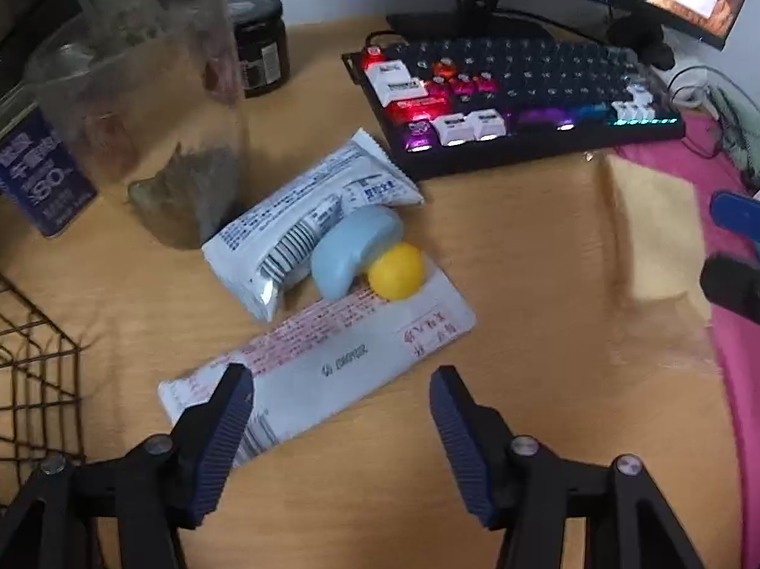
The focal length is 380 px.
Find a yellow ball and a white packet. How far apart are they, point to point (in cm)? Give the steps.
Yellow ball: pixel (397, 275), depth ≈ 16.3 cm
White packet: pixel (324, 358), depth ≈ 15.8 cm
Offset across the image ≈ 4.7 cm
Depth offset = 16.3 - 15.8 = 0.5 cm
Straight-line distance = √(offset across the image² + depth offset²) = √(4.7² + 0.5²) = 4.7 cm
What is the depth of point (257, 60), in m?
0.235
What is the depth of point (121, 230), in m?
0.205
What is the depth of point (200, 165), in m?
0.149
